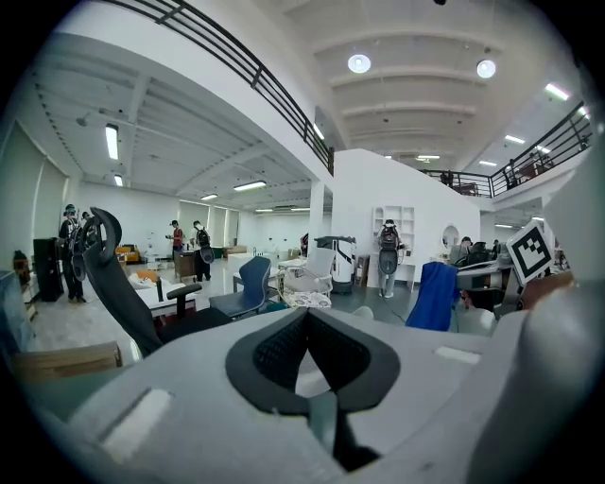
Depth estimate for the spot at pixel (377, 282), please. (in m) A rough figure will do. Format: JSON
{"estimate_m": 2.8}
What's the camera depth reading for the spot at pixel (348, 192), in m? A rough figure will do. Format: JSON
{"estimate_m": 3.7}
The spot at pixel (413, 161) is it farther from camera than the spot at pixel (317, 149)? Format: JSON
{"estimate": true}
Find the depth of the spot at pixel (317, 171). (in m) A rough figure will do. Format: JSON
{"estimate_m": 2.9}
Depth reading at the spot at pixel (371, 240), in m? A rough figure will do. Format: JSON
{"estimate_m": 3.3}
Please estimate how far the spot at pixel (348, 192) lies from the spot at pixel (377, 282). (in m) A rough figure will do. Format: JSON
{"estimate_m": 2.4}
